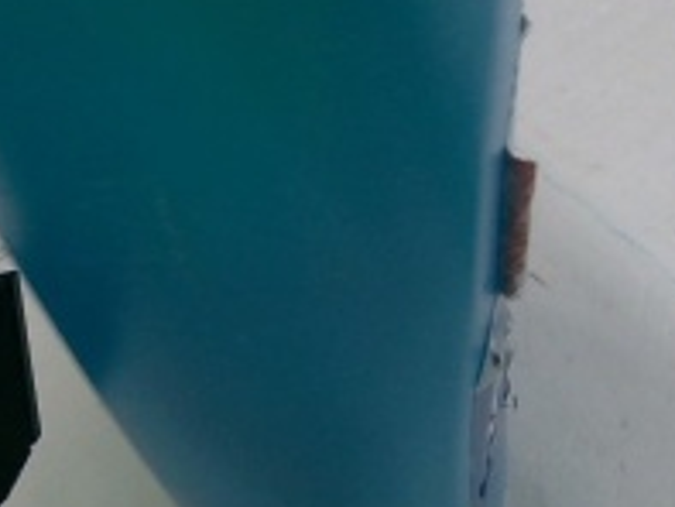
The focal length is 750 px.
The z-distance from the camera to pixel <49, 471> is 17.0 cm.
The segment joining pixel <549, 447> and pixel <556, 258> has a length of 5.0 cm.
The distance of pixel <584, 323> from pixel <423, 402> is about 11.7 cm.
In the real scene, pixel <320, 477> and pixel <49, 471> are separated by 11.8 cm, point to point.
